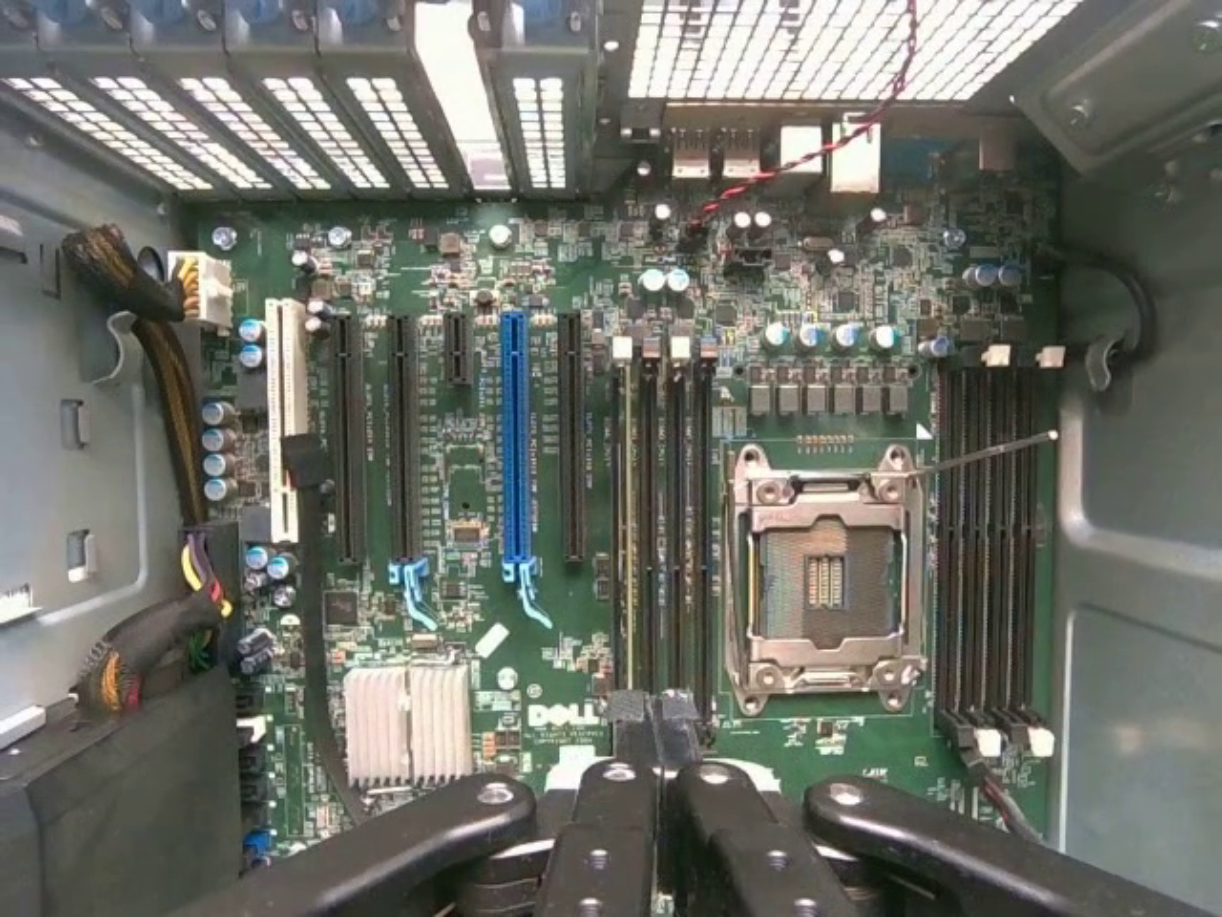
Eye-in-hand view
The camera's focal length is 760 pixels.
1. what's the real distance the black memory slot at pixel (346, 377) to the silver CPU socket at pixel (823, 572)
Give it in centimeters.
19.0
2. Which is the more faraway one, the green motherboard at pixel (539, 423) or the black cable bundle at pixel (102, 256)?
green motherboard
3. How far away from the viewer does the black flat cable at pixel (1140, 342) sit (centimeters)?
24.7
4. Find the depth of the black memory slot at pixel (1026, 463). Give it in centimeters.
28.5
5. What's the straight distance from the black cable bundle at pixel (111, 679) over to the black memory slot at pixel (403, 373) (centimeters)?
12.9
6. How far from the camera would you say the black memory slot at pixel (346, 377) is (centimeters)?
26.8
